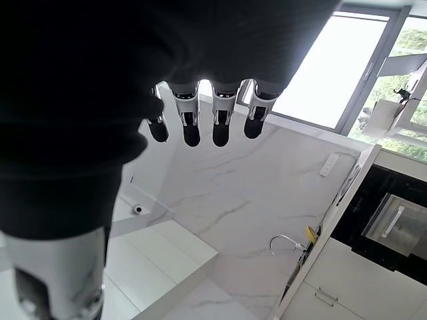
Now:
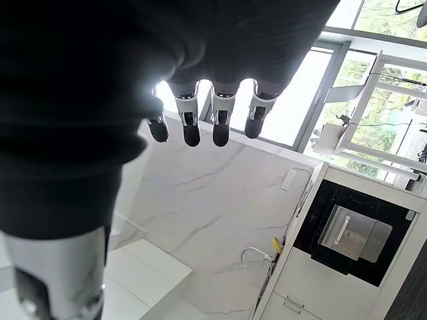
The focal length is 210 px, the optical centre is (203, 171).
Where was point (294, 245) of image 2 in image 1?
[332, 236]
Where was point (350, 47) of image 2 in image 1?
[410, 12]
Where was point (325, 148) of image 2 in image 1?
[377, 128]
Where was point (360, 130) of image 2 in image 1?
[423, 106]
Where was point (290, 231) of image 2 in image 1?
[327, 221]
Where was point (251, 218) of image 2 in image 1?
[282, 204]
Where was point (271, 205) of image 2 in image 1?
[307, 191]
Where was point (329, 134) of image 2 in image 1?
[383, 112]
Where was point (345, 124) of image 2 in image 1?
[404, 100]
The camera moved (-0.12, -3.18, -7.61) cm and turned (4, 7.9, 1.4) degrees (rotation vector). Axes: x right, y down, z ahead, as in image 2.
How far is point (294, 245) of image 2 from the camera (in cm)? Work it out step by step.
Same point in image 1: (332, 236)
Lens distortion: small
Corrected for the turn = (332, 236) rotated by (-4, -7.9, -1.4) degrees = (299, 244)
Disparity in x = 299 - 294 = 5 px, too small to triangulate
Estimated depth ≈ 161.4 cm
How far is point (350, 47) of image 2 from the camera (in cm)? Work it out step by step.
Same point in image 1: (410, 12)
Lens distortion: too large to triangulate
Estimated depth ≈ 233.1 cm
